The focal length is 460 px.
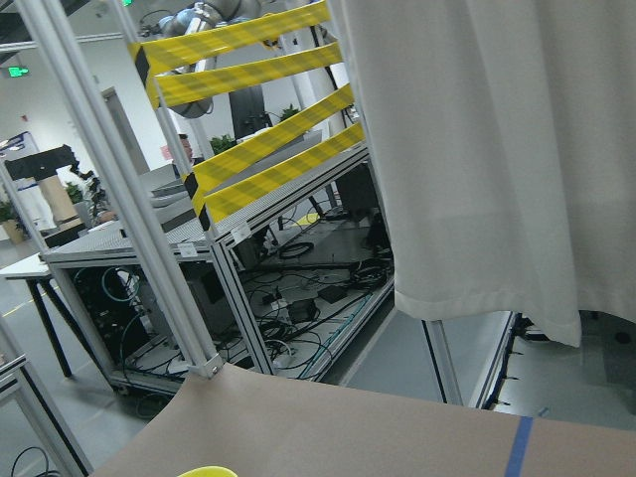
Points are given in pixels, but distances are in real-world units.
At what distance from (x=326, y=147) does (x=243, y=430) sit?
167.0 centimetres

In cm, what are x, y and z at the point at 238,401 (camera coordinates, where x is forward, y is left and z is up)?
(54.2, 9.3, -19.0)

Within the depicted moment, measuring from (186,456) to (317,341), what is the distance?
1.59 m

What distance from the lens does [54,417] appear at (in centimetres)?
101.5

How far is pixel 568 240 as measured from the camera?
822mm

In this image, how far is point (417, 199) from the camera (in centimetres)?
99.4

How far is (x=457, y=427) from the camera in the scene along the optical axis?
410 mm

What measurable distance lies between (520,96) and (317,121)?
131.5cm

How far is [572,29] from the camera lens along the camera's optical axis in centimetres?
74.8

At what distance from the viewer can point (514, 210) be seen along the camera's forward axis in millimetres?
886

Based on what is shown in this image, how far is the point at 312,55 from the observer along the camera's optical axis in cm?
201.6

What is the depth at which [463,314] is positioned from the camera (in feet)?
3.48

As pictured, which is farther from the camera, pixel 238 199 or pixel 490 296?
pixel 238 199

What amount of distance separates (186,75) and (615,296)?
128.8cm

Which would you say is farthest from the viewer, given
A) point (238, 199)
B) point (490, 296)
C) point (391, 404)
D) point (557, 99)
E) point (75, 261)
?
point (75, 261)

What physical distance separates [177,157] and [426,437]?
1153 mm

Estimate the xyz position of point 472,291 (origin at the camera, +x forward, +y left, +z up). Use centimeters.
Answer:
(104.3, -34.9, -11.6)

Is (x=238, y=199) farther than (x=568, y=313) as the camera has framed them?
Yes

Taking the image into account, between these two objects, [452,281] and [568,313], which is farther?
[452,281]

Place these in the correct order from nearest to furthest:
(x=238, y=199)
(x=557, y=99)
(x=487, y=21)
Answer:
(x=487, y=21) < (x=557, y=99) < (x=238, y=199)

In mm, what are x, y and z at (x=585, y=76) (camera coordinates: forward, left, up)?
(770, -449, 276)

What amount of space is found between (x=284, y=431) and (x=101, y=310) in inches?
82.05

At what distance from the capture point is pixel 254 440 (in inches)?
18.64
